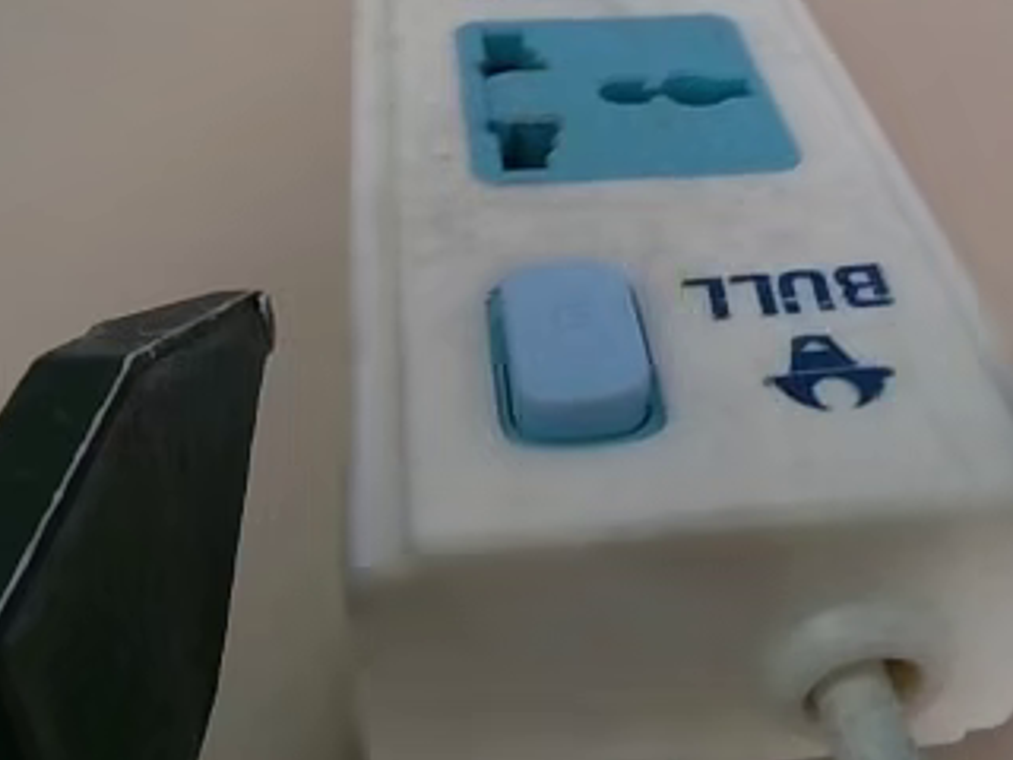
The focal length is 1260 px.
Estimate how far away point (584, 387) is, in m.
0.09
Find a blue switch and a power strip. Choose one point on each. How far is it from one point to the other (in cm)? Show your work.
Blue switch: at (577, 378), depth: about 8.9 cm
Power strip: at (704, 448), depth: about 8.8 cm
Offset across the image: about 1.0 cm
Depth offset = 8.9 - 8.8 = 0.1 cm
Distance = sqrt(offset across the image^2 + depth offset^2) = sqrt(1.0^2 + 0.1^2) = 1.0 cm
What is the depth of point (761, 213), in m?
0.11
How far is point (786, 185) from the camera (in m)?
0.12
